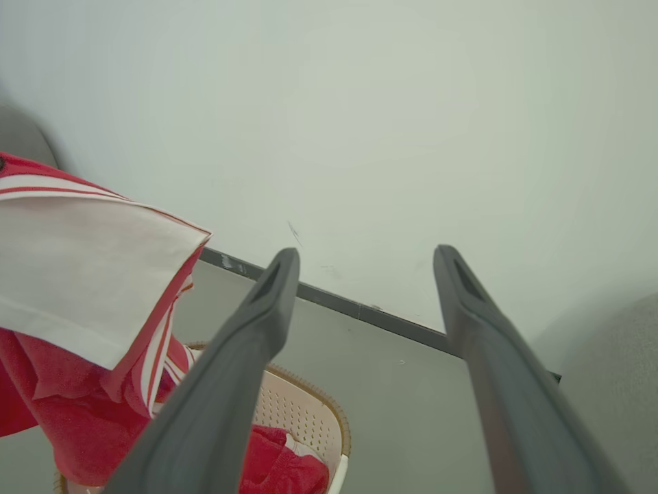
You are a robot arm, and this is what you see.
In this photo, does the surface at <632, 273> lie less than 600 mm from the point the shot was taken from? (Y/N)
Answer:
Y
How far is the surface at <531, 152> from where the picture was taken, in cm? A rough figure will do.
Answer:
40 cm
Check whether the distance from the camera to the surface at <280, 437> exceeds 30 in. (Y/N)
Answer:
N
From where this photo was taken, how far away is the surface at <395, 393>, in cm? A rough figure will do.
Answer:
60 cm
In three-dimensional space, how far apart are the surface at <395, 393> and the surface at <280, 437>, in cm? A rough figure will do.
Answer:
21 cm
